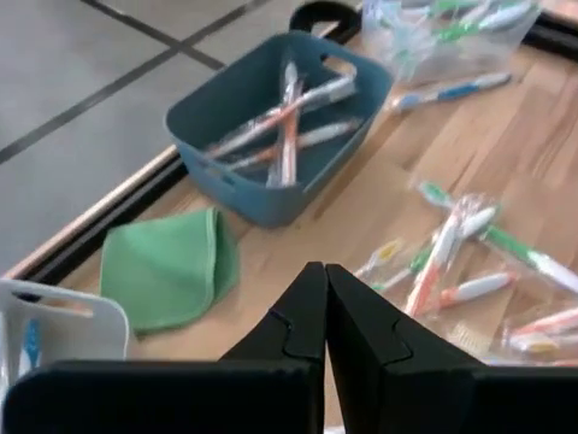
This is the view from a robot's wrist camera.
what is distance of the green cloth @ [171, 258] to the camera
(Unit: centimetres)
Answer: 32.9 centimetres from the camera.
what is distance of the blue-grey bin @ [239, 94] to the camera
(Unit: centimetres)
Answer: 40.7 centimetres from the camera.
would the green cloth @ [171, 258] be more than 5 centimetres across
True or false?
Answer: True
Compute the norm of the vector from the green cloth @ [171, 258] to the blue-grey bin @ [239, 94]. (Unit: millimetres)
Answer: My estimate is 187 millimetres.
